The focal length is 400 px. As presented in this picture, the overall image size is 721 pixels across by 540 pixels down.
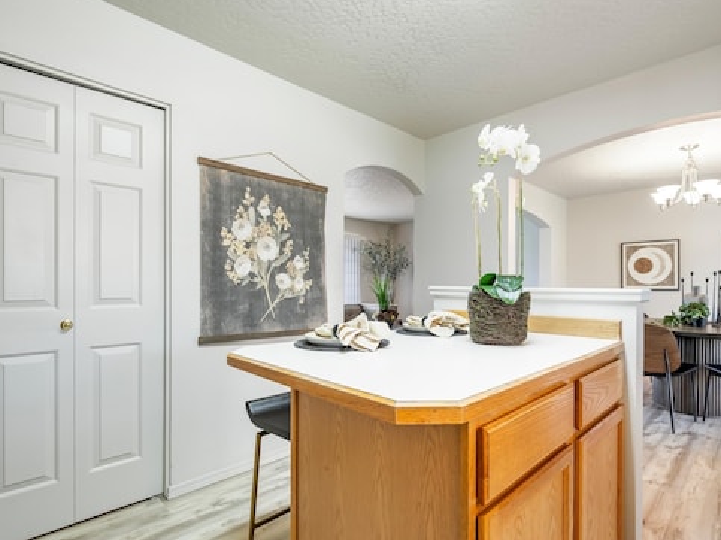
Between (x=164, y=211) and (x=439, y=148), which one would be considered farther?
(x=439, y=148)

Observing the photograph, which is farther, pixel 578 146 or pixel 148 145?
pixel 578 146

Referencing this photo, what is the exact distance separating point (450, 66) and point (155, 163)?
69.0 inches

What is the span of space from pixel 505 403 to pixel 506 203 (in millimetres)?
2669

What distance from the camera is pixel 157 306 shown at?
7.04ft

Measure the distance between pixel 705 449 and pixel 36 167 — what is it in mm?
4104

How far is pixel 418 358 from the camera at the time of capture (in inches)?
39.2

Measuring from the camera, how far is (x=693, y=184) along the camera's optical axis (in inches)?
129

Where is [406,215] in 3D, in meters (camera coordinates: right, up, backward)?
(0.96, 1.08, -7.96)

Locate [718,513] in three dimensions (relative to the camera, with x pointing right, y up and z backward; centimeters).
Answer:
(172, -117, -173)

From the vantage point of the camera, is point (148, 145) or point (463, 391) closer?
point (463, 391)

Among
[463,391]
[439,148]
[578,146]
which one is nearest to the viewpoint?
[463,391]

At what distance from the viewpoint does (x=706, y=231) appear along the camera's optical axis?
178 inches

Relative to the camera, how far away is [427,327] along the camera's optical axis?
1463 mm

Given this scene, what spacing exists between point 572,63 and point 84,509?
3463 mm

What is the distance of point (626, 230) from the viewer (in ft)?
17.1

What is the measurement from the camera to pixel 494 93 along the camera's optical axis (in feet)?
8.97

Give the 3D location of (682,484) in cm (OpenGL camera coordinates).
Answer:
(181, -120, -204)

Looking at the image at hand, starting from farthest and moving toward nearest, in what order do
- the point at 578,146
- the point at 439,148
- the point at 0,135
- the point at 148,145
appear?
the point at 439,148 > the point at 578,146 > the point at 148,145 > the point at 0,135

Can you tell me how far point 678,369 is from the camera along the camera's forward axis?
2.91m

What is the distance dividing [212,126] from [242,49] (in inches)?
18.3

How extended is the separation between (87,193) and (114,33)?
2.55 feet

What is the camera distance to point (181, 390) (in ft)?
7.18
